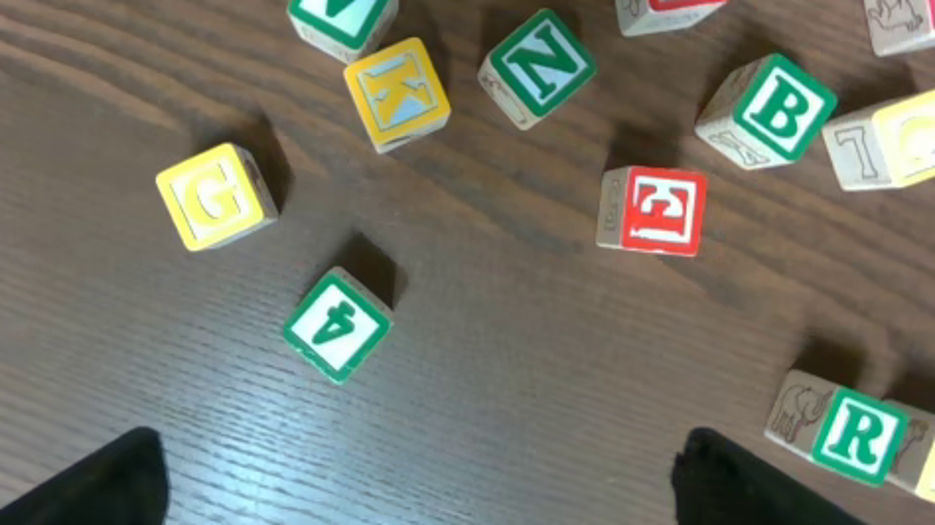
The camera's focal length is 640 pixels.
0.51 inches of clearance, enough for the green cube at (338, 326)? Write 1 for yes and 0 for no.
0

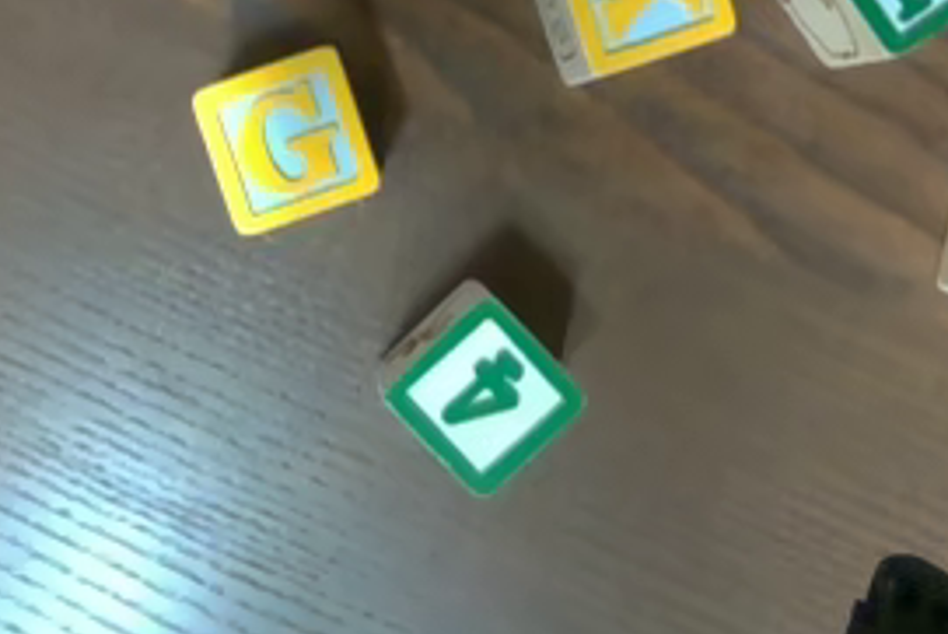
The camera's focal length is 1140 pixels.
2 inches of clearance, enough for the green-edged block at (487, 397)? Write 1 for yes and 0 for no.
1

